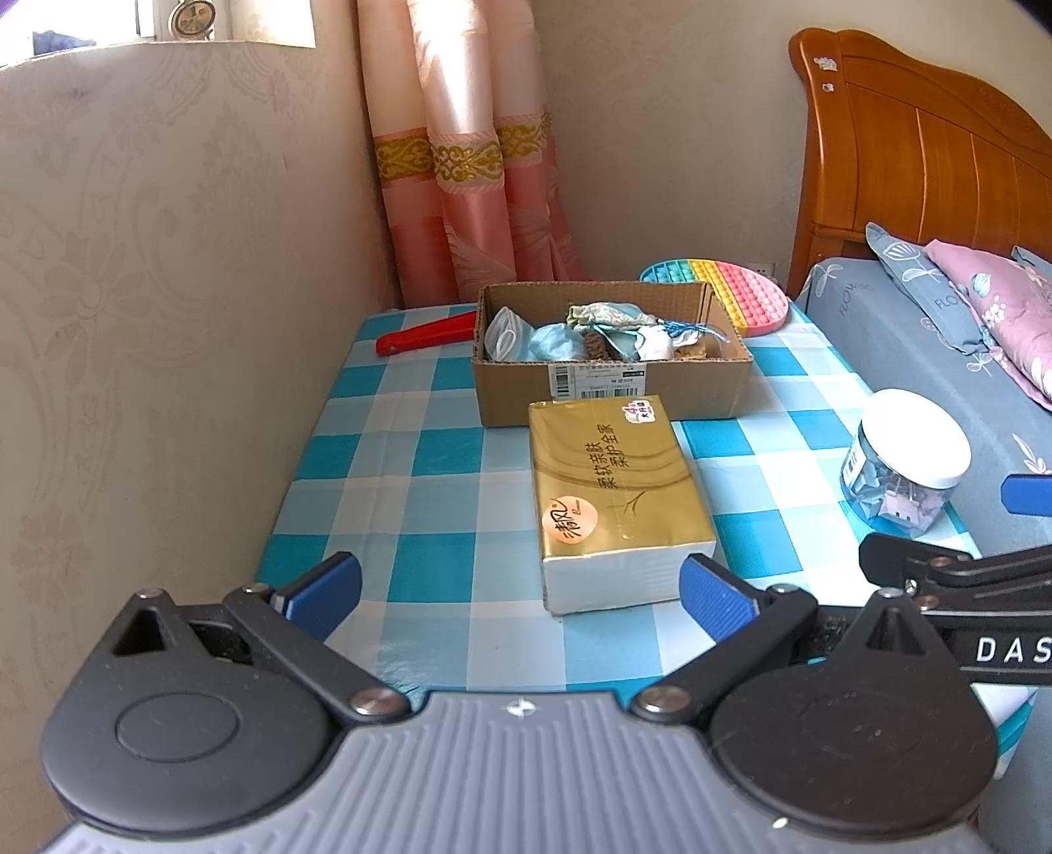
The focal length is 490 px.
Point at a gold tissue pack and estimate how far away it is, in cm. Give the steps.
Location: (615, 498)
Edges: (536, 510), (702, 495)
Span in pixels = √((702 - 536)² + (510 - 495)²) = 167 px
True span ≈ 9.5 cm
Distance from the camera = focal length × true span / span in pixels = 490 × 9.5 / 167 = 27.9 cm
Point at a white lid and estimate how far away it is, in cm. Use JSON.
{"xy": [910, 460], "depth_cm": 25.3}
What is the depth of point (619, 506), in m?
0.263
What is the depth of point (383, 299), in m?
0.668
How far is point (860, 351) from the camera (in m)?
0.839
